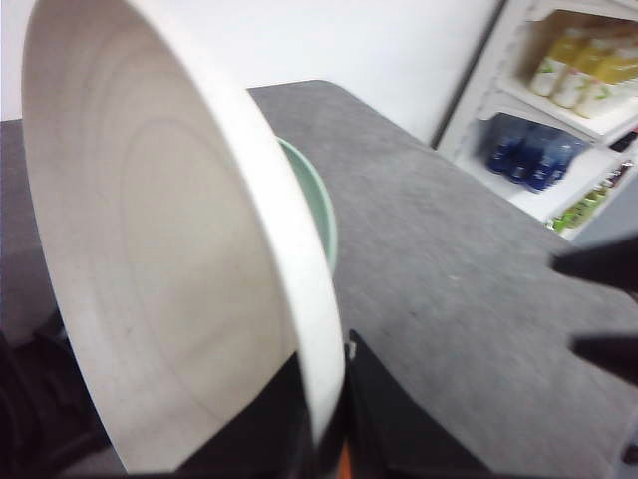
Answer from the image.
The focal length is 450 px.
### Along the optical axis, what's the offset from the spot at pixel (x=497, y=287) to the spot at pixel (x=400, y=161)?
19.8 centimetres

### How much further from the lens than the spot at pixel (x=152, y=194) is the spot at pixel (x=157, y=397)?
3.0 centimetres

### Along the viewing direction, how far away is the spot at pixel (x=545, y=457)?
44.2 centimetres

